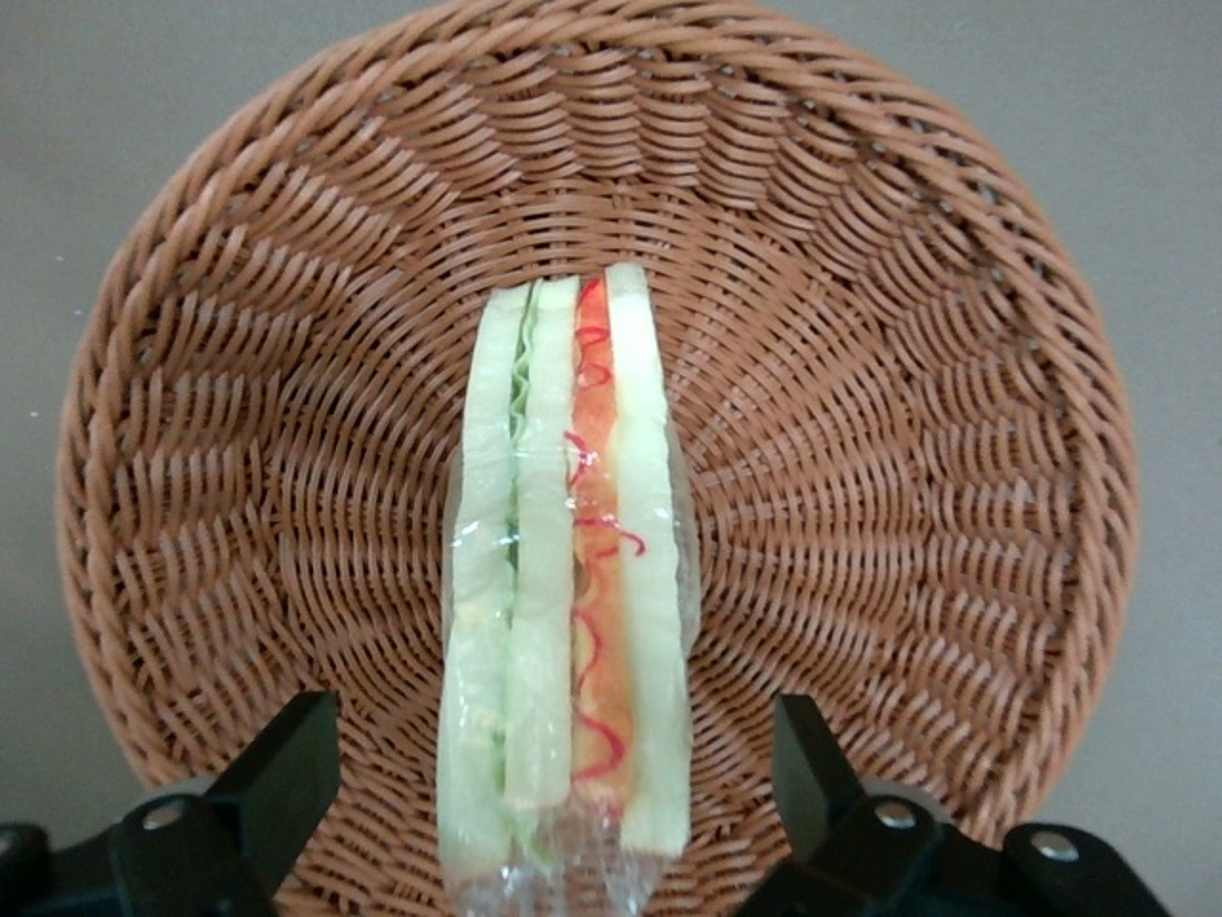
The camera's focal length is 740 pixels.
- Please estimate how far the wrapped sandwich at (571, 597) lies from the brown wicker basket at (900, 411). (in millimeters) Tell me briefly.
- Straight line: 136 millimetres.
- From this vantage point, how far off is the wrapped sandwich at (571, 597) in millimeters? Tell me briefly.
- About 151 millimetres from the camera.
